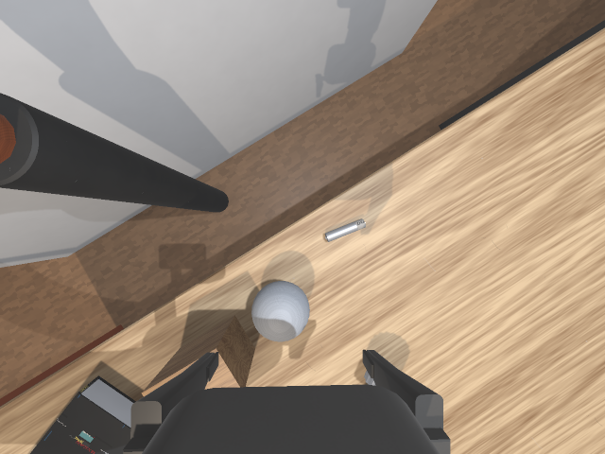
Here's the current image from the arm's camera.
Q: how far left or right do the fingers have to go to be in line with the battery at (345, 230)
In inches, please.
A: Right by 2.2 in.
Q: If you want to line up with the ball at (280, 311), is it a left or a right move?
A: Left.
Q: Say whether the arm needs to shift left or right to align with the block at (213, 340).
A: Left.
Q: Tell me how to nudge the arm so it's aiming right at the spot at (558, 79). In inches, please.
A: Right by 12.0 in, up by 10.1 in.
